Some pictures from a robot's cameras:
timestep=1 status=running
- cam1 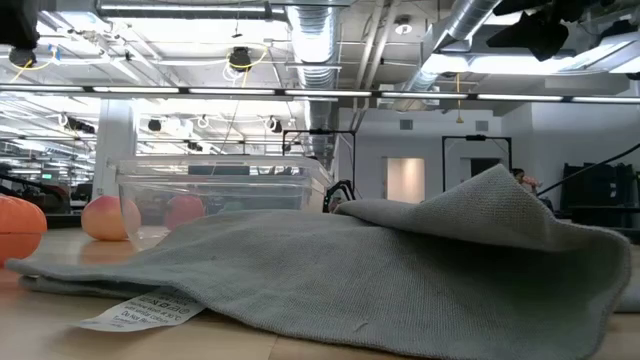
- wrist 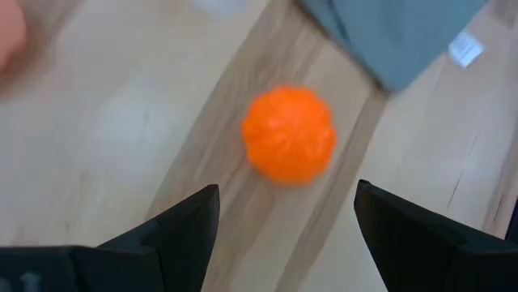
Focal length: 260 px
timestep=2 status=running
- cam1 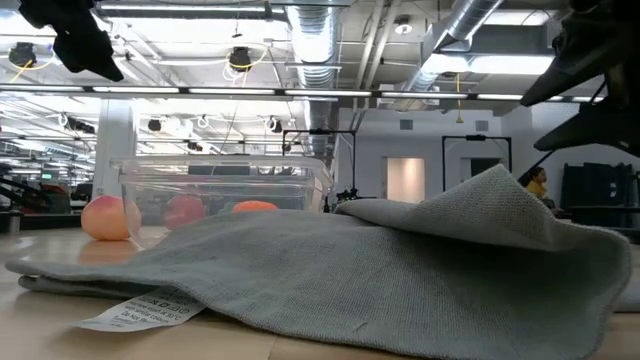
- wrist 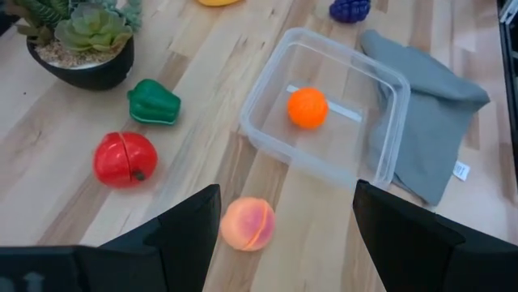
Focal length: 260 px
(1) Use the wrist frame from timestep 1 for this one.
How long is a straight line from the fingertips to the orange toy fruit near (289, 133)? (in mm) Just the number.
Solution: 33
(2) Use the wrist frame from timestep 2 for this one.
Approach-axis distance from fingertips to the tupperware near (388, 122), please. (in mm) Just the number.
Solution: 214
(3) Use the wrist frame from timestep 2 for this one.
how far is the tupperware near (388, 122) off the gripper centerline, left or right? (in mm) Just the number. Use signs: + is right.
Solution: 144
